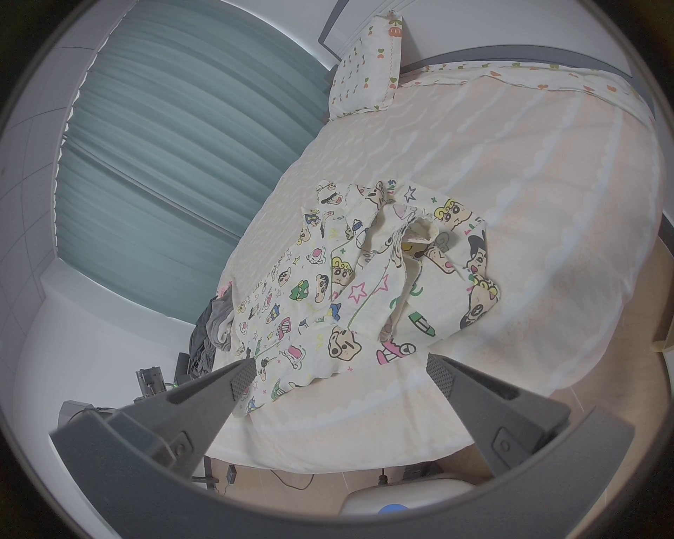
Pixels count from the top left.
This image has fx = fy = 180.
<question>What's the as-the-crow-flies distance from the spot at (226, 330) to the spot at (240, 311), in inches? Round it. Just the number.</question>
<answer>5</answer>
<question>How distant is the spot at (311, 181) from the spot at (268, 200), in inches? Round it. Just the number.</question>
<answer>28</answer>
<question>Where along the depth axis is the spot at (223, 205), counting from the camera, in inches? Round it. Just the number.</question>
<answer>57</answer>
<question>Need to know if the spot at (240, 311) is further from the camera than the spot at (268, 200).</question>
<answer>no</answer>
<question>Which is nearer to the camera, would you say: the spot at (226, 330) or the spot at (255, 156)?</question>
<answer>spot at (226, 330)</answer>
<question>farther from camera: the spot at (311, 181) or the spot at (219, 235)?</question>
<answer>spot at (219, 235)</answer>
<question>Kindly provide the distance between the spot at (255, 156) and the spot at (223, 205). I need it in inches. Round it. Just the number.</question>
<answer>21</answer>
